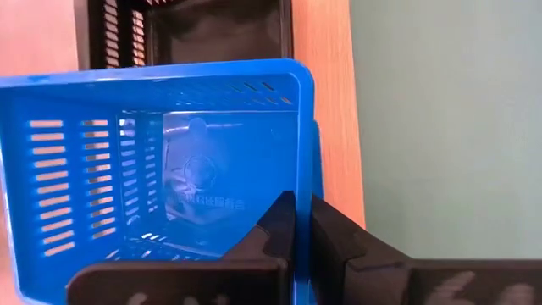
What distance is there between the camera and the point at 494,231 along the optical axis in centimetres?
21.0

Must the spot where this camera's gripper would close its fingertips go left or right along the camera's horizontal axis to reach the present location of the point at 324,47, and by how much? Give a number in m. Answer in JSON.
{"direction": "right", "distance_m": 0.028}

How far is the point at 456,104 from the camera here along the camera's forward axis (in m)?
0.215

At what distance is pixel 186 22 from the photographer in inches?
9.35

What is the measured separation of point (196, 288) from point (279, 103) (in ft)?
0.369

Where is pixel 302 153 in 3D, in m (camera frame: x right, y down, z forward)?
(0.009, 0.000, 0.081)

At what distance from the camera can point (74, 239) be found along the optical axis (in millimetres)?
161

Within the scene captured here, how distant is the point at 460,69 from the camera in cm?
21.3

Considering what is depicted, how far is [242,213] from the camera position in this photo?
0.578 feet

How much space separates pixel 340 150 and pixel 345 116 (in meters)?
0.025

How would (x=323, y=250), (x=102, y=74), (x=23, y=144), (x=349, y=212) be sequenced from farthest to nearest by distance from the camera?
(x=349, y=212)
(x=23, y=144)
(x=102, y=74)
(x=323, y=250)

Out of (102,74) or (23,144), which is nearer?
(102,74)

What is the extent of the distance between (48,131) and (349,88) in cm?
18.8

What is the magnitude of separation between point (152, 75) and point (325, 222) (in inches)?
2.98

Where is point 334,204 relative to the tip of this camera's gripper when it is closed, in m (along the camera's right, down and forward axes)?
(0.034, 0.017, 0.091)

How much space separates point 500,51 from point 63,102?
0.299 m

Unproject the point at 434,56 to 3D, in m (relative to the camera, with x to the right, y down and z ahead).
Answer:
(0.130, -0.079, 0.218)

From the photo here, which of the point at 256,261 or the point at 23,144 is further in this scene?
the point at 23,144

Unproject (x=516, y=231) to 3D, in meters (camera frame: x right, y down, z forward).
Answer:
(0.184, 0.058, 0.206)

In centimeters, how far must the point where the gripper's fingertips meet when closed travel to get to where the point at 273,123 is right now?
7.0

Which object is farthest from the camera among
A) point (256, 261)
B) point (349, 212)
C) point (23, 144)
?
point (349, 212)

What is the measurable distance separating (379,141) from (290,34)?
11.4 centimetres

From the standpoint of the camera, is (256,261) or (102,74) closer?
(256,261)

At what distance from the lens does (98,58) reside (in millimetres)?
207

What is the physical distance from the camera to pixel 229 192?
179 mm

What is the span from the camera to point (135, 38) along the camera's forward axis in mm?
235

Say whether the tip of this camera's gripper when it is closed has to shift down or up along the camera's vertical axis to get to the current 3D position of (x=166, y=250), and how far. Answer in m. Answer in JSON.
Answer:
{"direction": "down", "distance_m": 0.045}
